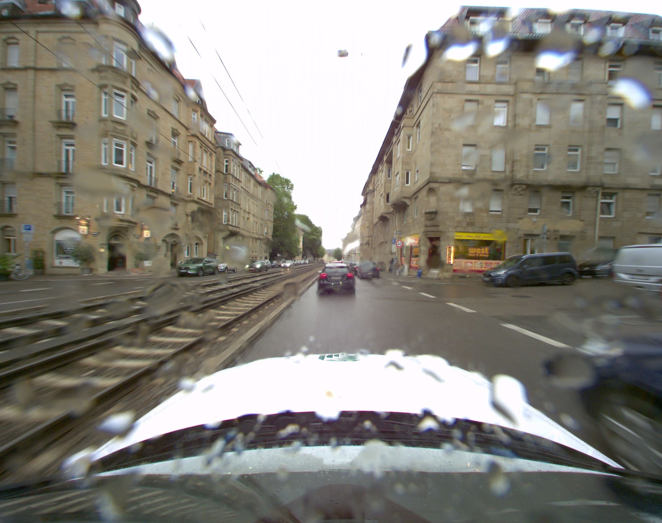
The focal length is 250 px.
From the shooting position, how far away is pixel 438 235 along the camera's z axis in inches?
725

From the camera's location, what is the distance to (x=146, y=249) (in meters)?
21.7

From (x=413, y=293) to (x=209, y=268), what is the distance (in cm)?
1860

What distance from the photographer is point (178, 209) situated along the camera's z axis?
25116 mm

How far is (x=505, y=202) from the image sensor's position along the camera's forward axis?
18257 millimetres

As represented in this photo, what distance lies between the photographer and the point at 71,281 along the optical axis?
15872mm

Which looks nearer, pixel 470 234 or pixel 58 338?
pixel 58 338

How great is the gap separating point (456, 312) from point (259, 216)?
49801mm

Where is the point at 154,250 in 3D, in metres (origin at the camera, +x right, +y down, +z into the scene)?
(-16.38, -0.85, 22.38)

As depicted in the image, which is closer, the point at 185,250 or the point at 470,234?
the point at 470,234

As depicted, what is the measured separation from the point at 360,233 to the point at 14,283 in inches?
2565

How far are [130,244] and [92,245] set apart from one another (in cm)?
213

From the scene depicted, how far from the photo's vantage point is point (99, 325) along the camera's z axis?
5.64 meters

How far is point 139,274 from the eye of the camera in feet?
64.3

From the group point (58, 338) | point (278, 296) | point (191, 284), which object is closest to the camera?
point (58, 338)

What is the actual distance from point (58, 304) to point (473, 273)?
69.9 feet

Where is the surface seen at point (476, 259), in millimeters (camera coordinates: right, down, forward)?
(11171, -79, 19641)

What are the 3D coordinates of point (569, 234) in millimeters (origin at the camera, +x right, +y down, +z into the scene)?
(17333, -1847, 18331)

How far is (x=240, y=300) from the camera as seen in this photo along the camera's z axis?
9671mm

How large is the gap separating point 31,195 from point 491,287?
1263 inches

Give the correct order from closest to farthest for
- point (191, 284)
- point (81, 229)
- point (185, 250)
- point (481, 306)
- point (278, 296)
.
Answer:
point (481, 306), point (278, 296), point (191, 284), point (81, 229), point (185, 250)

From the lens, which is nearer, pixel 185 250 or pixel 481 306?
pixel 481 306

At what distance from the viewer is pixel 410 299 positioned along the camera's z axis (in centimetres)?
953
